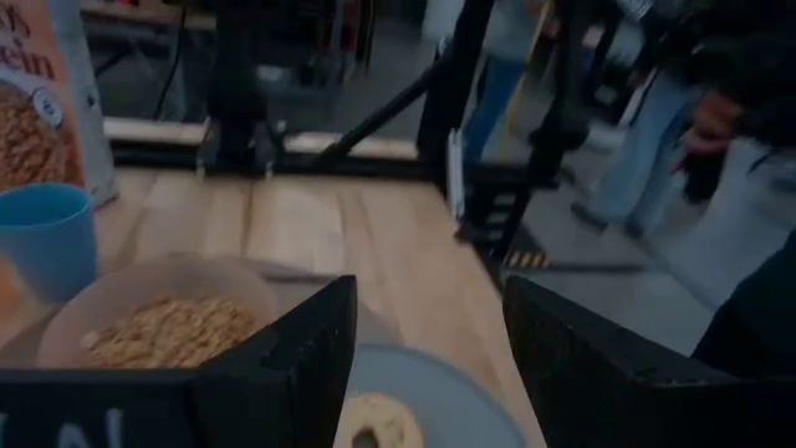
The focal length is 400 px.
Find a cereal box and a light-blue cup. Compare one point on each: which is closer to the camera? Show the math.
Cereal box: at (54, 142), depth ≈ 49.6 cm
Light-blue cup: at (47, 243), depth ≈ 36.6 cm
Compare the depths: 36.6 < 49.6
Closer: light-blue cup
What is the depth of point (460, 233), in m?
0.65
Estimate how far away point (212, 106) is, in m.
0.63
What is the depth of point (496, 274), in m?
0.59
